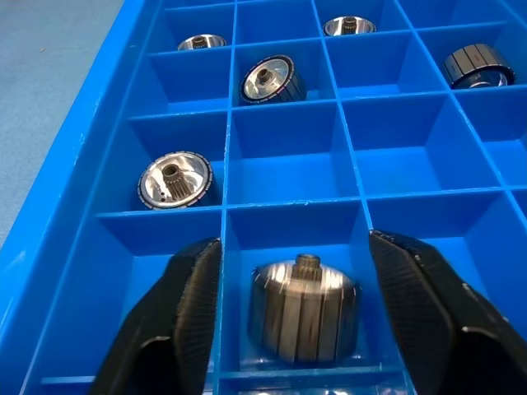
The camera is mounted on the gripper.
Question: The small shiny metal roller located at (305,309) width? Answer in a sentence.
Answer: Edge to edge, the small shiny metal roller located at (305,309) spans 4 cm.

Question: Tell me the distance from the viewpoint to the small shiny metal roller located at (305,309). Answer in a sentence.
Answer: The estimated depth of the small shiny metal roller located at (305,309) from the camera is 11 cm.

